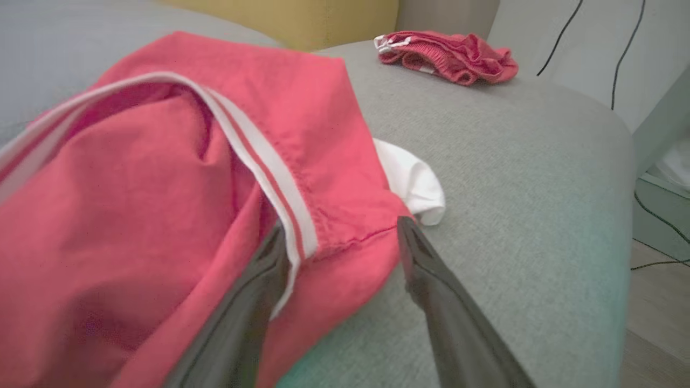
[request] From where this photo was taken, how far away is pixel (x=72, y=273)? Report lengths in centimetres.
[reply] It's 7.2cm away.
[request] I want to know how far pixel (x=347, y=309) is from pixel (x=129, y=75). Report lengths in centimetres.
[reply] Looks like 14.9cm.
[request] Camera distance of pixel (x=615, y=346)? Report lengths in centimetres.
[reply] Maybe 13.9cm.
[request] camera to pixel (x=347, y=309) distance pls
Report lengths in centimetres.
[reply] Looks like 10.5cm.
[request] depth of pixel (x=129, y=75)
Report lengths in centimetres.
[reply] Around 12.2cm.
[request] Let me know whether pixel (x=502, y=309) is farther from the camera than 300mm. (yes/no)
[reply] no
